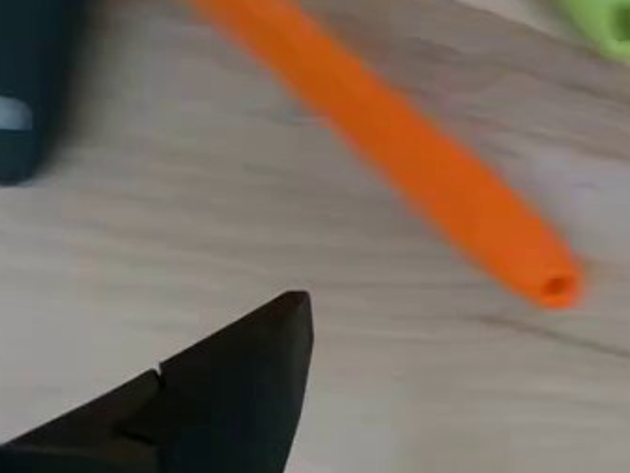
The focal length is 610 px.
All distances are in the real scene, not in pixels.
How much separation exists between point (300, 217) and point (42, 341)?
0.237 feet

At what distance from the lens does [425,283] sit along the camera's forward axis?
149 mm

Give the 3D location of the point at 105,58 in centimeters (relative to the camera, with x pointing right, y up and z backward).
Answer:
(-4.1, 3.6, -12.9)

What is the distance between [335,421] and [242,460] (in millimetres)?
95

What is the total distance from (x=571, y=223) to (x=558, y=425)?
0.07 metres

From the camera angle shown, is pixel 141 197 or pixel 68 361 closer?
pixel 141 197

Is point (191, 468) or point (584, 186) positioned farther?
point (584, 186)

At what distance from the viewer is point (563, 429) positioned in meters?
0.17

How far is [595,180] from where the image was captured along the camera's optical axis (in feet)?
0.44

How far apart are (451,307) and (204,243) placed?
62 millimetres

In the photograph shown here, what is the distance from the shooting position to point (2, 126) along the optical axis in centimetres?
12.5

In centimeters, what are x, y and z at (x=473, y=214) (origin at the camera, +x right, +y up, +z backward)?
(3.3, 0.5, -12.4)

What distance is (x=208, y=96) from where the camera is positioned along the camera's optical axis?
13.1 cm

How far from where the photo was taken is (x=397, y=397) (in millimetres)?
167

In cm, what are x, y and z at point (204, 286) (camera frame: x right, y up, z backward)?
(-2.6, -1.2, -15.3)

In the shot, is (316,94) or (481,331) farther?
(481,331)

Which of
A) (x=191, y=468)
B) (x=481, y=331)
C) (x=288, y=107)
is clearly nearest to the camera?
(x=191, y=468)

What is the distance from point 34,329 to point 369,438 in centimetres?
9.0

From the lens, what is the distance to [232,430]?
0.08 metres

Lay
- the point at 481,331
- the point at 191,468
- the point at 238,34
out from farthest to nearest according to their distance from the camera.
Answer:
1. the point at 481,331
2. the point at 238,34
3. the point at 191,468

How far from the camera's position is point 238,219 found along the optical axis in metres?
0.14

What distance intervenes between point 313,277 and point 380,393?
4.1 cm

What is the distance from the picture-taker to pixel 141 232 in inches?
5.80
